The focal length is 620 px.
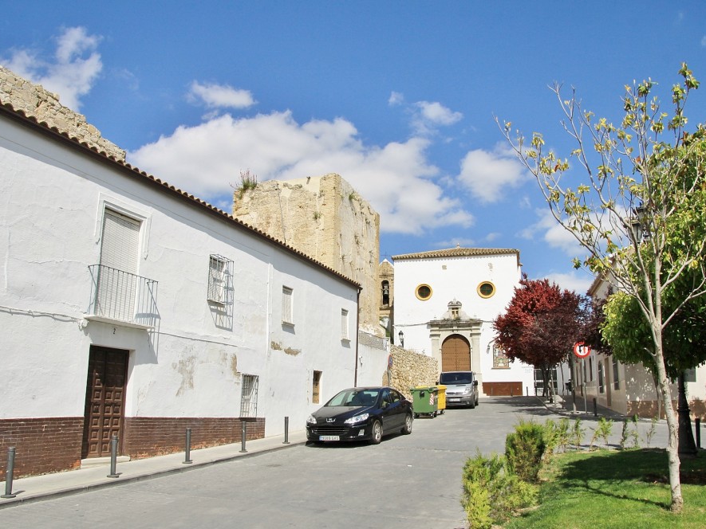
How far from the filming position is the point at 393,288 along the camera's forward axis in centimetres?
4935

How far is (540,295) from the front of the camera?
106ft

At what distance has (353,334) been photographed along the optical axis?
23.7m

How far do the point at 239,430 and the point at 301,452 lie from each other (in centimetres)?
227

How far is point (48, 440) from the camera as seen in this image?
1011 cm

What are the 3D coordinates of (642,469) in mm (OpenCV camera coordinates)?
(4273, 3031, 9064)

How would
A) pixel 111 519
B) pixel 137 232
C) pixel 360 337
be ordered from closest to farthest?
pixel 111 519, pixel 137 232, pixel 360 337

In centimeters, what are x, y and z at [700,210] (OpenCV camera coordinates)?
(417, -65, 735)

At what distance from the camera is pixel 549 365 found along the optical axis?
30229 millimetres

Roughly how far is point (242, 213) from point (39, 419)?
2548 centimetres

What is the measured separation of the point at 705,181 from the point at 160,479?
363 inches

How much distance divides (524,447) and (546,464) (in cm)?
217

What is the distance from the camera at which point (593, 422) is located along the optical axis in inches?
786

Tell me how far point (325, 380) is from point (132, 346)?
9.68 m

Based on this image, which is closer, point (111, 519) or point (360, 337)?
point (111, 519)

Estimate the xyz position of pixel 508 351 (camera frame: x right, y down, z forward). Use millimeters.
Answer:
(8605, 4832, 34033)

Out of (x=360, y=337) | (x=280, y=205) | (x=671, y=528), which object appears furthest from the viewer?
(x=280, y=205)

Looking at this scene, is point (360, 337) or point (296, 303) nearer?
point (296, 303)

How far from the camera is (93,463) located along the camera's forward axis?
1117 centimetres

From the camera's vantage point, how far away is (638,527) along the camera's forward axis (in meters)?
5.86

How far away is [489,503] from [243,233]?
11.7 metres

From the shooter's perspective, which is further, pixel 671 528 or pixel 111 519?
pixel 111 519

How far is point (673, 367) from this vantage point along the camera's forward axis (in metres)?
9.42
